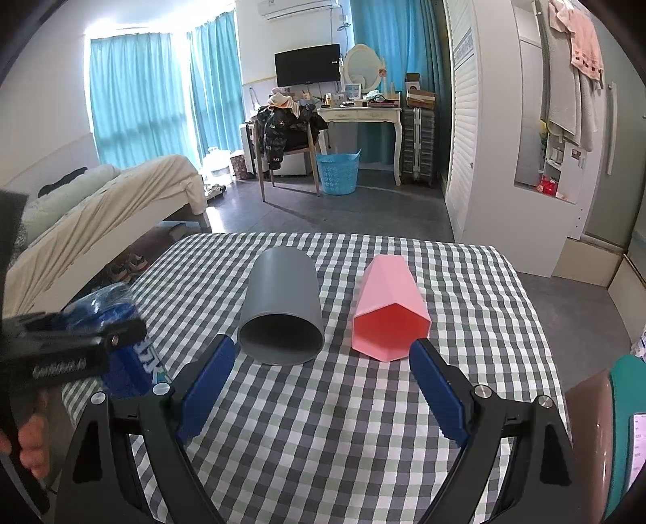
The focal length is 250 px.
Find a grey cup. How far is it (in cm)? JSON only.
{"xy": [282, 310], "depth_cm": 17.6}
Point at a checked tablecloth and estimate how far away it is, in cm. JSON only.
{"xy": [363, 423], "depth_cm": 16.4}
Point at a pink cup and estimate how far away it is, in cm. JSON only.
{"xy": [390, 308], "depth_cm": 17.7}
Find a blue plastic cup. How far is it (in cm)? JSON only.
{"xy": [128, 368], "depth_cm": 12.6}
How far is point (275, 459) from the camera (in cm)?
14.4
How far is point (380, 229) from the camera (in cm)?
146.8
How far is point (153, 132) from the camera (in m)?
2.267
